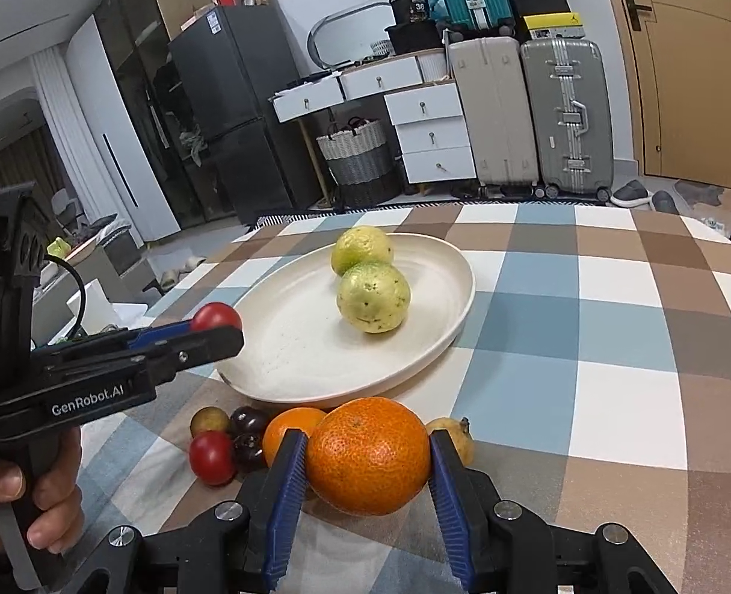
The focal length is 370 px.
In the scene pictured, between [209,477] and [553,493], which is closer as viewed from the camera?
[553,493]

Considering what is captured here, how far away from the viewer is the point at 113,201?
10.074ft

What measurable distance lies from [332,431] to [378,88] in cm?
191.8

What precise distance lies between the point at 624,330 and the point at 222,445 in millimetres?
270

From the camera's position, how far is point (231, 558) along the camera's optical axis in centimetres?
5.9

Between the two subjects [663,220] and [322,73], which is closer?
[663,220]

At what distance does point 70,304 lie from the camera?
0.659 metres

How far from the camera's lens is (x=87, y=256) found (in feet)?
3.840

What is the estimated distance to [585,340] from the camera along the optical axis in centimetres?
21.2

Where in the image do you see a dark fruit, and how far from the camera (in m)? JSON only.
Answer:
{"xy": [248, 421], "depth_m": 0.205}

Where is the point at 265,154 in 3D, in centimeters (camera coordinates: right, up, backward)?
(-62.0, 90.7, -214.4)

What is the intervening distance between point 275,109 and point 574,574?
7.576 ft

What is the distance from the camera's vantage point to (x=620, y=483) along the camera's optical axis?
0.418ft

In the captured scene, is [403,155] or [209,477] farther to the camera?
[403,155]

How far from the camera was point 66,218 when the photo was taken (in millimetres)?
3137

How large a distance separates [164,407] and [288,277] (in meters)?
0.172

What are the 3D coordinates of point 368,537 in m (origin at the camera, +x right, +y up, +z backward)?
(0.001, -0.112, -0.147)

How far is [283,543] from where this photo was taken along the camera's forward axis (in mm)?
70
